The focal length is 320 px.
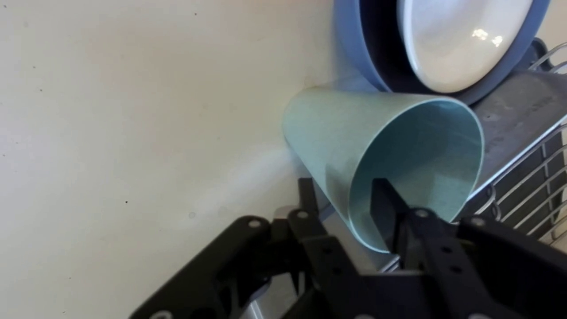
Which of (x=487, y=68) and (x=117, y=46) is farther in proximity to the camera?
(x=487, y=68)

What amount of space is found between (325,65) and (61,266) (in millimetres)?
252

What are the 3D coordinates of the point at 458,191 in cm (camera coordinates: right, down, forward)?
(10.0, 1.7, 18.9)

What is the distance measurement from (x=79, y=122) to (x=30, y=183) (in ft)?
0.170

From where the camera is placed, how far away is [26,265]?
0.232 metres

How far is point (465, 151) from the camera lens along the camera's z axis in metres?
0.182

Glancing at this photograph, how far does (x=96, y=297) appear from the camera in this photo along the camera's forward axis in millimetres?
264

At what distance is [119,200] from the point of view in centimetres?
23.9

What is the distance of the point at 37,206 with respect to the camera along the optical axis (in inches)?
8.65

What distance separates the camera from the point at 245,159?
26.5 centimetres

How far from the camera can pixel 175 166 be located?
0.803 ft

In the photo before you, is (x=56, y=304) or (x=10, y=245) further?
(x=56, y=304)

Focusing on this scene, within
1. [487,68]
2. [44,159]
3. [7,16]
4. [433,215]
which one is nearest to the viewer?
[433,215]

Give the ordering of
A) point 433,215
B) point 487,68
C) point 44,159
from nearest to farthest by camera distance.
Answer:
1. point 433,215
2. point 44,159
3. point 487,68

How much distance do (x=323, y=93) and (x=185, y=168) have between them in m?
0.118

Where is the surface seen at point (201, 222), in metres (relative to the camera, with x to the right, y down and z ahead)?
(-0.071, 0.051, 0.273)

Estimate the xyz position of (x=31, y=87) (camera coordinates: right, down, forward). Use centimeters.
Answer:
(-15.0, -4.4, 19.2)

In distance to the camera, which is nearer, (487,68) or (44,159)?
(44,159)

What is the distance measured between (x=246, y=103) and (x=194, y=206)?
94mm

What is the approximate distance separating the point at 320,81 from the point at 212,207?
0.136 m

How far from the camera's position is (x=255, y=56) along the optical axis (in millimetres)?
235

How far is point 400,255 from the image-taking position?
0.441ft

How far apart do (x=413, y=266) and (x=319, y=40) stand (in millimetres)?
189
